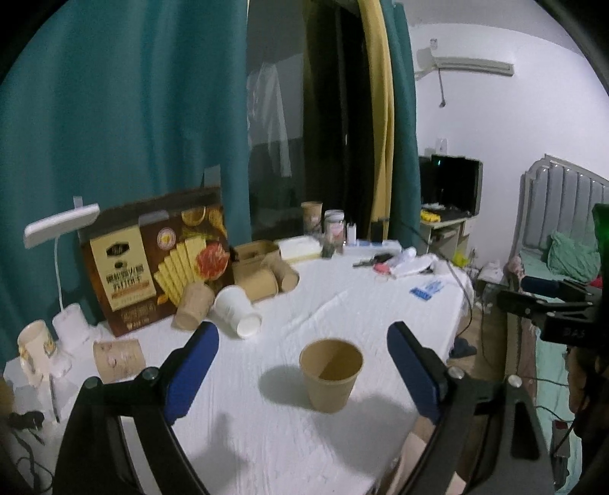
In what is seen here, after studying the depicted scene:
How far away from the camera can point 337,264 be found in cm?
67.1

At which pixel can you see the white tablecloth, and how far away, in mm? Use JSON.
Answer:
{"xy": [365, 305], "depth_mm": 482}

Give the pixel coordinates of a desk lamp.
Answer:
[61,228]

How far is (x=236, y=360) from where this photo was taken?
1.148 feet

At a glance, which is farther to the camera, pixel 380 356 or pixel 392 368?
pixel 380 356

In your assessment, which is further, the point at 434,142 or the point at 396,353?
the point at 434,142

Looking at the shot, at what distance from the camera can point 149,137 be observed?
0.42 meters

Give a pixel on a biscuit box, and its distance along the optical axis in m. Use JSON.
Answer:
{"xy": [152, 259], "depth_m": 0.401}

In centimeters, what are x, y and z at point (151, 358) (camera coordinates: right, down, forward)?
(-27.1, 17.9, 33.1)

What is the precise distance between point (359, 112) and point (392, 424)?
4.359ft

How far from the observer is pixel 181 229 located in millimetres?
436

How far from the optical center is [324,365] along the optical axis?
0.950 ft

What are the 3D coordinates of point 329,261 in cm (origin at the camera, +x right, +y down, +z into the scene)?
(8.2, 0.4, 69.8)

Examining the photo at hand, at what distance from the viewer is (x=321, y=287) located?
1.834 ft

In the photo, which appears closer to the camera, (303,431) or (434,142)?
(303,431)

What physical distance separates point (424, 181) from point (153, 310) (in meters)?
1.85

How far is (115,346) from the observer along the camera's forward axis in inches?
10.52

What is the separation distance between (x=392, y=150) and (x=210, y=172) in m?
0.92

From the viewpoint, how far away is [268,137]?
4.638 feet

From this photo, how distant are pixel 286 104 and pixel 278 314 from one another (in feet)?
4.56

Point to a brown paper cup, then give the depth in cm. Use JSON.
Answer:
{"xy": [330, 372], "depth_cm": 29.2}
